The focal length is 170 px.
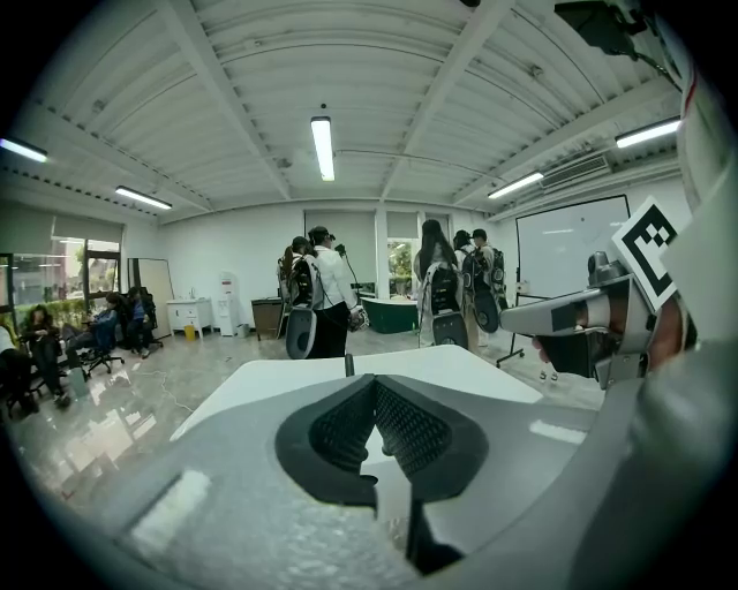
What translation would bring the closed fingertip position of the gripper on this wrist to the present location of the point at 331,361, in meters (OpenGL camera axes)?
(-0.267, -0.380, -0.924)

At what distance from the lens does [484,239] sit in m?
2.222

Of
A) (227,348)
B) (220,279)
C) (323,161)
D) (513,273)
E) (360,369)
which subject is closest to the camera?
(360,369)

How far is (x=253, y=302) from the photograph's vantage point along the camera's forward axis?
8.740 feet

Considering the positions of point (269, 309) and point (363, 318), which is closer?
point (363, 318)

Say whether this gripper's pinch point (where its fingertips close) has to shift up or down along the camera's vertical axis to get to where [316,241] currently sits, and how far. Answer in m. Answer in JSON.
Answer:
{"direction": "up", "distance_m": 0.494}

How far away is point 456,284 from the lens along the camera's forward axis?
1.365m

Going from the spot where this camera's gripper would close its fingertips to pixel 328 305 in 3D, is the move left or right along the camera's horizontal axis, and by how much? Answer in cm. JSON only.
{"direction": "left", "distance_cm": 37.1}

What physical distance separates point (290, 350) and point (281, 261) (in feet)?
3.204

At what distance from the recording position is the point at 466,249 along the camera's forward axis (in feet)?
5.543

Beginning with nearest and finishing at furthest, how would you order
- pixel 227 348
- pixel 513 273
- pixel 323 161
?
pixel 323 161, pixel 227 348, pixel 513 273

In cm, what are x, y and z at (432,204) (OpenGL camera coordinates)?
(142.8, 209.3, -379.1)

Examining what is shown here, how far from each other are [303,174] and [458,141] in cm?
243.0

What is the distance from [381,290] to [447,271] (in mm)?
2437

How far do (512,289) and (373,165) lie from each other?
415.9 cm

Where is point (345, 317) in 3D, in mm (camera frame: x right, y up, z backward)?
(-237, -218, -1478)

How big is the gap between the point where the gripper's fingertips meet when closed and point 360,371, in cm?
94.8

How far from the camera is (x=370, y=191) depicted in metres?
3.254

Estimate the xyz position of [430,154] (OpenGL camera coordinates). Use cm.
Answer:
(86.0, 205.3, -214.4)

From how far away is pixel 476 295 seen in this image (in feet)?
5.420

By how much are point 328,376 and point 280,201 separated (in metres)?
3.446

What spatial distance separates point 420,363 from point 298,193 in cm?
356.2

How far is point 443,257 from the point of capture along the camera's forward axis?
4.450 ft

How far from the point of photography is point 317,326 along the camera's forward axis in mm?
1382

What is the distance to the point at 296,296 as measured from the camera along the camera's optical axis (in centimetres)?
141.2

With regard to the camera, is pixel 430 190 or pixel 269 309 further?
pixel 430 190
